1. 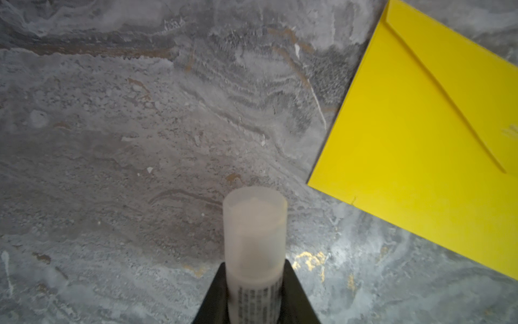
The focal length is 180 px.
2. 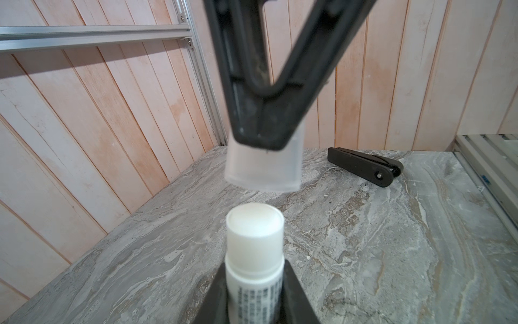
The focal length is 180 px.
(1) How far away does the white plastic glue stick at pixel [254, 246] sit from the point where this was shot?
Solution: about 66 mm
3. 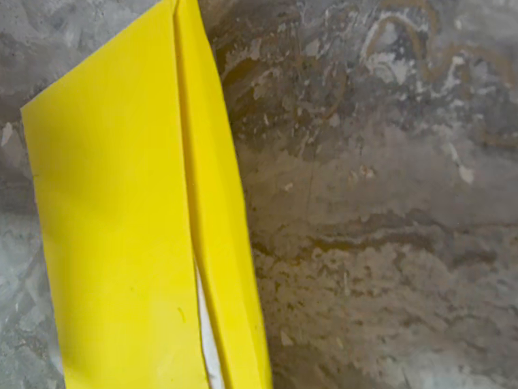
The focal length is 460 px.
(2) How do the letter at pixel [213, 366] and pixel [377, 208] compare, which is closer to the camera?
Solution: pixel [377, 208]
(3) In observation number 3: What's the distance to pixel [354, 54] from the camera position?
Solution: about 123 mm
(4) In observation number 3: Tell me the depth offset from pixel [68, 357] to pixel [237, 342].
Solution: about -59 mm
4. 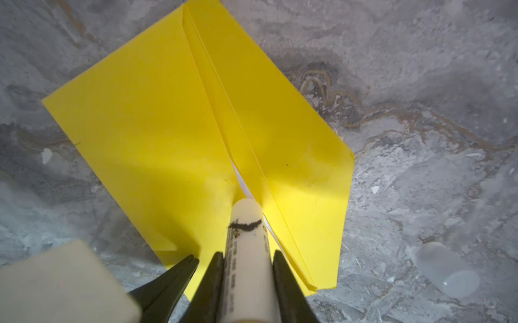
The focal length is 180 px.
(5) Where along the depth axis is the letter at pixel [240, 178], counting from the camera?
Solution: about 129 mm
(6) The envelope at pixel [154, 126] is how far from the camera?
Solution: about 120 mm
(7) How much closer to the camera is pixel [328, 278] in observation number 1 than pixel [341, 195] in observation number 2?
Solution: 253 mm
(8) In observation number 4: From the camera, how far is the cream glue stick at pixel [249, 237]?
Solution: about 91 mm
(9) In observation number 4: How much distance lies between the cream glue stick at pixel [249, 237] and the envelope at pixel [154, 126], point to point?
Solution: about 89 mm
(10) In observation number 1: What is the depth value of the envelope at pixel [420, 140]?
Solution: about 113 mm
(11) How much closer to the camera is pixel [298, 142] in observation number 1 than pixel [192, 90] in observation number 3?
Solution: 28 mm
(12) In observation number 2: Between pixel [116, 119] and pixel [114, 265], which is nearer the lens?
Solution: pixel [114, 265]
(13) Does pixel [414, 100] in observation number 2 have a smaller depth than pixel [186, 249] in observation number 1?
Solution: no
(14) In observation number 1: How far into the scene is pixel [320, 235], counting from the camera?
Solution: about 118 mm
